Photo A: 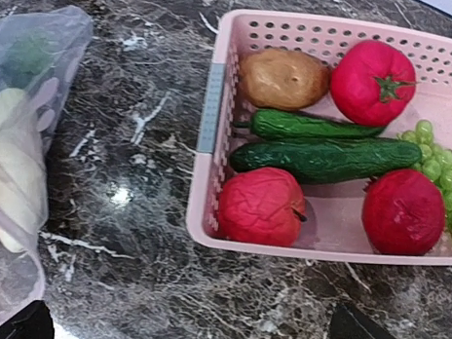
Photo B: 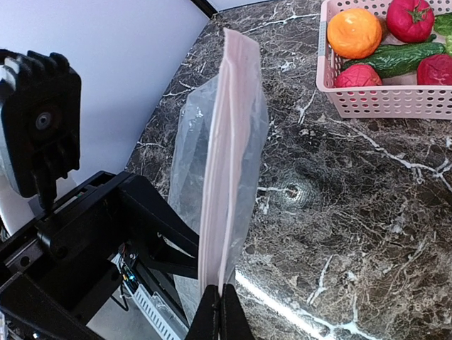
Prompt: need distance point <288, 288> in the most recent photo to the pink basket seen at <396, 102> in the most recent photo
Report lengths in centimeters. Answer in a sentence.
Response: Between point <288, 288> in the most recent photo and the pink basket seen at <396, 102> in the most recent photo, the distance is 28 centimeters.

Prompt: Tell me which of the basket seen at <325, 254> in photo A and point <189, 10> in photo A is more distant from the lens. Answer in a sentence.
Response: Of the basket seen at <325, 254> in photo A and point <189, 10> in photo A, the camera is farther from point <189, 10> in photo A.

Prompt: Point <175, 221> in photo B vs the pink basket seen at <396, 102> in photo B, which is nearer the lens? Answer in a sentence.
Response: In the comparison between point <175, 221> in photo B and the pink basket seen at <396, 102> in photo B, the closer to the camera is point <175, 221> in photo B.

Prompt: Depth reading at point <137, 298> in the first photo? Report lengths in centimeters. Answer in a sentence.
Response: Relative to the camera, point <137, 298> in the first photo sits at a depth of 28 centimeters.

